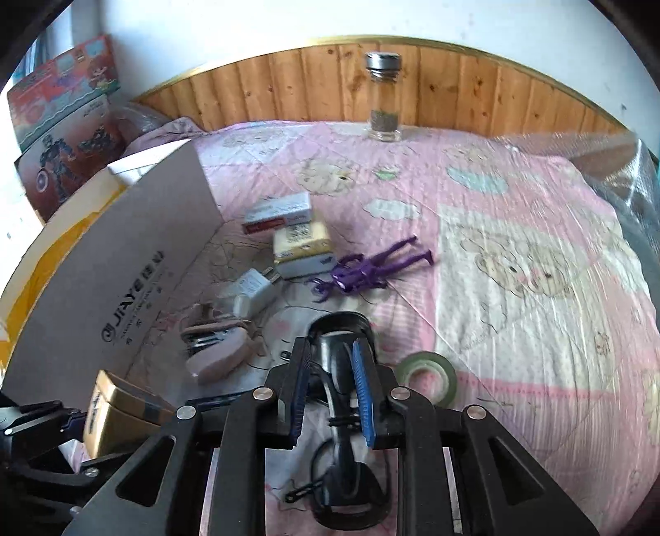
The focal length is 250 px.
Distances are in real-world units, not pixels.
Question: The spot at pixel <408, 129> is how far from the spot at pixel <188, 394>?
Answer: 61 cm

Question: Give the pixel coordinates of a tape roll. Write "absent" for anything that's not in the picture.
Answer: <427, 377>

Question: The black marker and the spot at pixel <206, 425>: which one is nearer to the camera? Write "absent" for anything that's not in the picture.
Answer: absent

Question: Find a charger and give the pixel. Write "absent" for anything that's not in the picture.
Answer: <251, 290>

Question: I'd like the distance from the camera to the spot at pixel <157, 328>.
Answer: 21 cm

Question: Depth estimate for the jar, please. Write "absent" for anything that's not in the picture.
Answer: 38 cm

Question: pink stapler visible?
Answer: yes

